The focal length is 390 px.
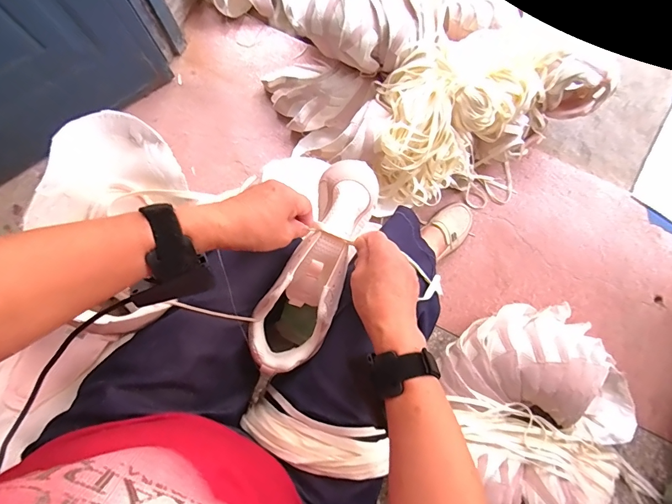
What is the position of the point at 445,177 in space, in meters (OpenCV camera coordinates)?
(0.232, -0.158, 0.816)

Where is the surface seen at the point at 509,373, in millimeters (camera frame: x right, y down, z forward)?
(319, 222, 708)

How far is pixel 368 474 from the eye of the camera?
0.39m

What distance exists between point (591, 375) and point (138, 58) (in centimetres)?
112.8

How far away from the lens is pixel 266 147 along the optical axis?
941mm

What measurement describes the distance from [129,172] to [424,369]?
1.248ft

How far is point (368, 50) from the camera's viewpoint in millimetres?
746

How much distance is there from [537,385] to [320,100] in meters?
0.72

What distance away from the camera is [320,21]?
75.5cm

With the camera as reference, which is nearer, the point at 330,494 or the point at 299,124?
the point at 330,494

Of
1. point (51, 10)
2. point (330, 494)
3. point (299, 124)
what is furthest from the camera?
point (299, 124)

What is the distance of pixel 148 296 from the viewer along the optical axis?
33.7 cm

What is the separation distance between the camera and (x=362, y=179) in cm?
42.9

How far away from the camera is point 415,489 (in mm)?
270

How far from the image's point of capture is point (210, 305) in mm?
417

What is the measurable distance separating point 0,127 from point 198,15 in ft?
1.74

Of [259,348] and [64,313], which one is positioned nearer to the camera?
[64,313]

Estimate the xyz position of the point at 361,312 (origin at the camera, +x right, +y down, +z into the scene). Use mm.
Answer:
(24, 58, 368)

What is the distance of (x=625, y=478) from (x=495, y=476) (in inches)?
13.99

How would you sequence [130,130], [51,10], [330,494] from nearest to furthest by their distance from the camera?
[330,494], [130,130], [51,10]

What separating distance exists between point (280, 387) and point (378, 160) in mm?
541

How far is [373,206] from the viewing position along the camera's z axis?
18.15 inches
